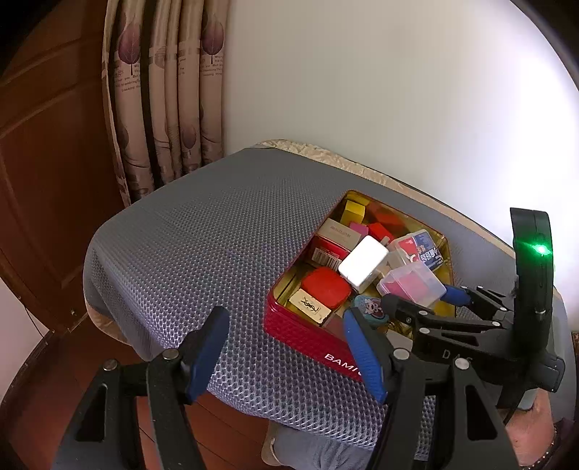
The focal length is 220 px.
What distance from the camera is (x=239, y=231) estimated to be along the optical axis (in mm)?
315

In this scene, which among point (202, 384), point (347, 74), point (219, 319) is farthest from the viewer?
point (347, 74)

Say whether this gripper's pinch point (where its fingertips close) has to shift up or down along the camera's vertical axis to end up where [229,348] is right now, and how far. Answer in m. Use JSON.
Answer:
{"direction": "down", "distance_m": 0.062}

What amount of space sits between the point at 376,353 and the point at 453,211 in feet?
1.991

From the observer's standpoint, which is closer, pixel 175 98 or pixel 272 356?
pixel 272 356

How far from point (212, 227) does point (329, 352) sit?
233 mm

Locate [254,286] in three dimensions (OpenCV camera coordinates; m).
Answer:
(-0.033, 0.044, 0.252)

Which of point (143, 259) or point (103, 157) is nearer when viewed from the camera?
point (143, 259)

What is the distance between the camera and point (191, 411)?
565mm

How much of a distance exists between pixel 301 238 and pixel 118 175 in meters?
0.624

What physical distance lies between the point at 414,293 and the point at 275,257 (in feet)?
0.578

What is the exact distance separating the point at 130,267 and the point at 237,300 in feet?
0.507

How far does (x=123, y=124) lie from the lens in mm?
457

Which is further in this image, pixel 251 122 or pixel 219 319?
pixel 251 122

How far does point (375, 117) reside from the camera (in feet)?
1.626

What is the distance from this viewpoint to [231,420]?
22.57 inches

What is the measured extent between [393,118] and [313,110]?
0.236 meters

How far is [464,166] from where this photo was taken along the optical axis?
0.425 m

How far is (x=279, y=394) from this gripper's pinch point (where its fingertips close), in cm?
10.3

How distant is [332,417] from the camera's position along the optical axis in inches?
6.07

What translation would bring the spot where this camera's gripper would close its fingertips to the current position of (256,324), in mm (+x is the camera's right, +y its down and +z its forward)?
(-28, 43, 89)

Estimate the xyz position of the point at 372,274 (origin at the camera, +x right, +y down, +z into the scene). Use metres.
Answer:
(0.096, 0.028, 0.225)

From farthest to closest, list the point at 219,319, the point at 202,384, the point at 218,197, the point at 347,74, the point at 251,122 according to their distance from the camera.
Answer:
1. the point at 251,122
2. the point at 347,74
3. the point at 218,197
4. the point at 219,319
5. the point at 202,384

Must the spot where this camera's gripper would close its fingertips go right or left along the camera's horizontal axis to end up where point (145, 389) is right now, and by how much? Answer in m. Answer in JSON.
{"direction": "left", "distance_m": 0.051}

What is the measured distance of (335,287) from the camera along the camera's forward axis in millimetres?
228

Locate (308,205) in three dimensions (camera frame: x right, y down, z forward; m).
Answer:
(0.045, -0.075, 0.384)

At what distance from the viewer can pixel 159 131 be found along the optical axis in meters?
0.565
